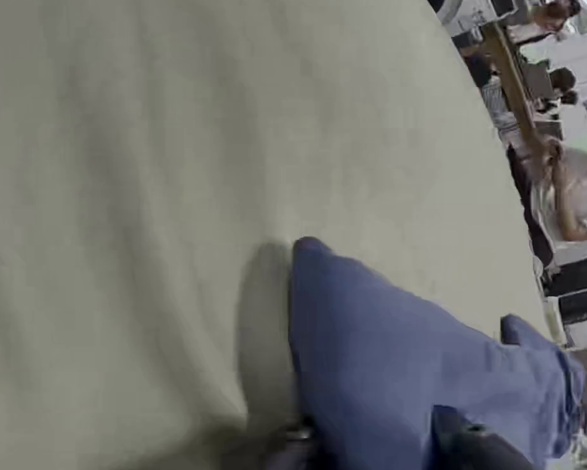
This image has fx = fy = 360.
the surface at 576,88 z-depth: 488cm.
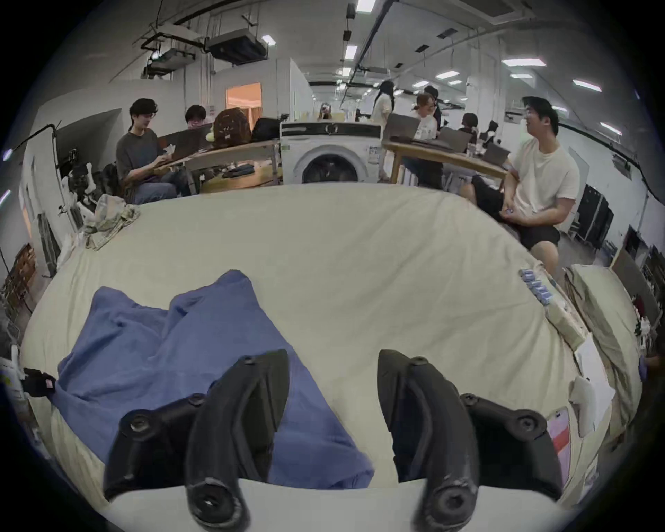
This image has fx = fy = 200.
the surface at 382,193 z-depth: 68cm.
